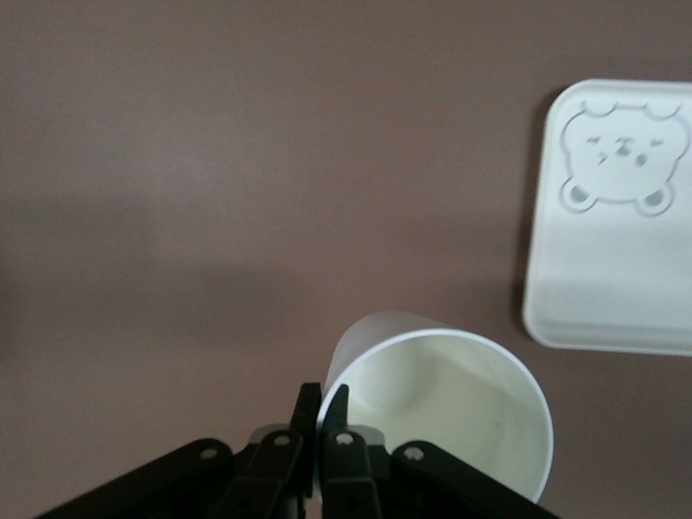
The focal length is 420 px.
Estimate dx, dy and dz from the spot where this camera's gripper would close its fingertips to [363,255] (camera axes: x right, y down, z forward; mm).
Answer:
(23, -70, 208)

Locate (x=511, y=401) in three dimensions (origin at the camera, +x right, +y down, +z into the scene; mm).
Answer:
(67, 56, 171)

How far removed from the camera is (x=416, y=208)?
36.3 cm

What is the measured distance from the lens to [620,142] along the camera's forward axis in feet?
1.126

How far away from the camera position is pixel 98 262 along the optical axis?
38.5cm

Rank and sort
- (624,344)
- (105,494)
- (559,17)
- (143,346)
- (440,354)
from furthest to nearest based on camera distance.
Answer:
(143,346) > (624,344) > (559,17) > (440,354) > (105,494)

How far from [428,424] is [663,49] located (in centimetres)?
35.2

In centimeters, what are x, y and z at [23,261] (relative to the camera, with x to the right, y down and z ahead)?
(-30.5, -0.3, 38.9)

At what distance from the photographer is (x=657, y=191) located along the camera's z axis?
349 mm

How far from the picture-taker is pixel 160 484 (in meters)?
0.099

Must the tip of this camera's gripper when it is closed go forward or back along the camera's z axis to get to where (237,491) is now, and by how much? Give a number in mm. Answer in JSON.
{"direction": "back", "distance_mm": 73}

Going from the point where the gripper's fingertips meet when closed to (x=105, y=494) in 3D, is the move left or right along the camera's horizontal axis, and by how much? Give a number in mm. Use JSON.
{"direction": "left", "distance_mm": 46}

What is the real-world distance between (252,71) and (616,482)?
0.501 meters

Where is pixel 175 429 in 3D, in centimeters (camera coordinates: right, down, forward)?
(-17.0, 16.2, 40.9)

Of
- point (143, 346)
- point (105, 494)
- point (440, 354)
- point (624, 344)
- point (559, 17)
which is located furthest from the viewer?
point (143, 346)

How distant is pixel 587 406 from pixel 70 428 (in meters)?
0.500

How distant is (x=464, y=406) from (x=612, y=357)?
0.257 metres

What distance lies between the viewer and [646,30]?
1.090 feet

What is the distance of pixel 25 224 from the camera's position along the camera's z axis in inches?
15.07

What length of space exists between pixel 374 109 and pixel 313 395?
269 millimetres

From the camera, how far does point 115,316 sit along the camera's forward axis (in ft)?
1.289

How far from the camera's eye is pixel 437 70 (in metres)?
0.344

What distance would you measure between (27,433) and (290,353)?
0.283m

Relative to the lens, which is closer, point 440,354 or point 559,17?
point 440,354

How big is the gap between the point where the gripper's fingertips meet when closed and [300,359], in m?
0.230

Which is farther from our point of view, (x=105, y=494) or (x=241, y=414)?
(x=241, y=414)

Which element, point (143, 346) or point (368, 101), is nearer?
point (368, 101)
